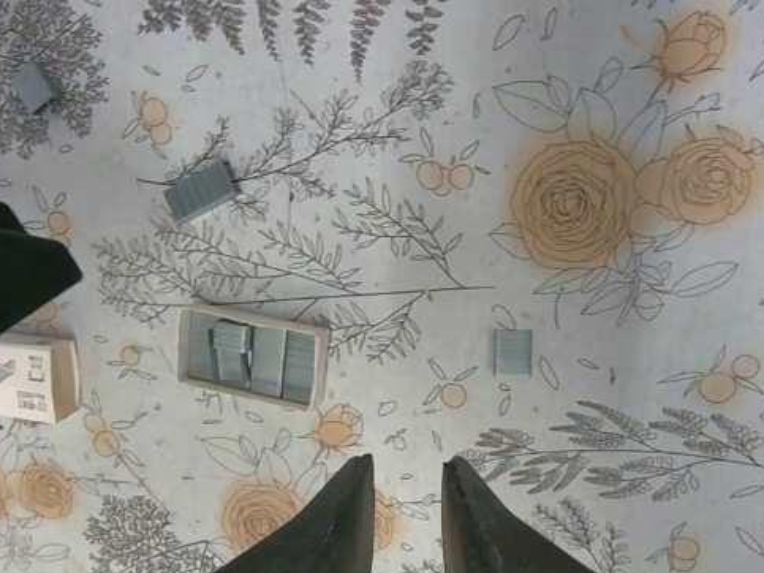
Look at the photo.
The approach-axis offset between the TCP and the printed white box at 19,383 is 0.09 metres.
In this image, the printed white box at 19,383 sits on the gripper's left.
